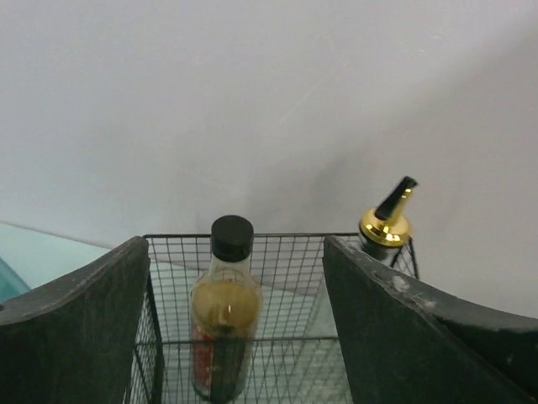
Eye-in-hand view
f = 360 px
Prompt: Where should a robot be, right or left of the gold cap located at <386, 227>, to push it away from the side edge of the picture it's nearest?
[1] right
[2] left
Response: 1

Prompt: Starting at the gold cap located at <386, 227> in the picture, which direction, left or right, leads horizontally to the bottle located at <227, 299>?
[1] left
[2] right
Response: 1

